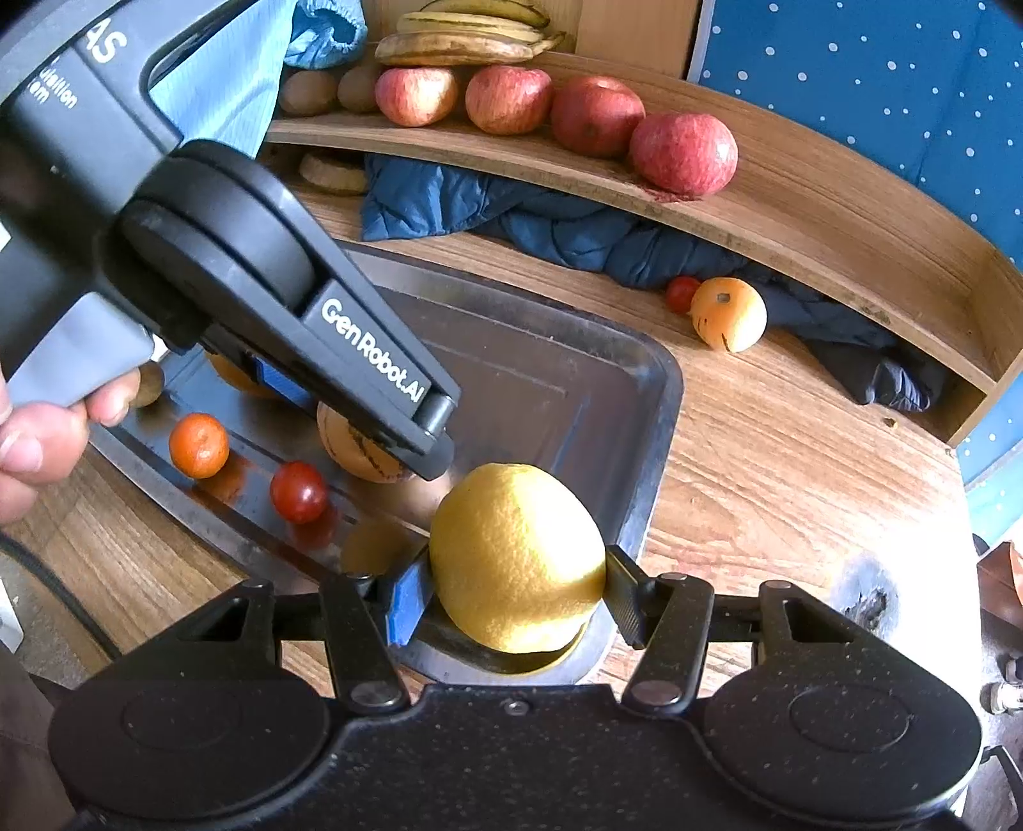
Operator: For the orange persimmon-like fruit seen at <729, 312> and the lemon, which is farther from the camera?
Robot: orange persimmon-like fruit
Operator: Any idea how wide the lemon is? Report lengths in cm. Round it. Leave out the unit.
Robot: 5
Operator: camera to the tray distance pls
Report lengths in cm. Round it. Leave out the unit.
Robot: 24
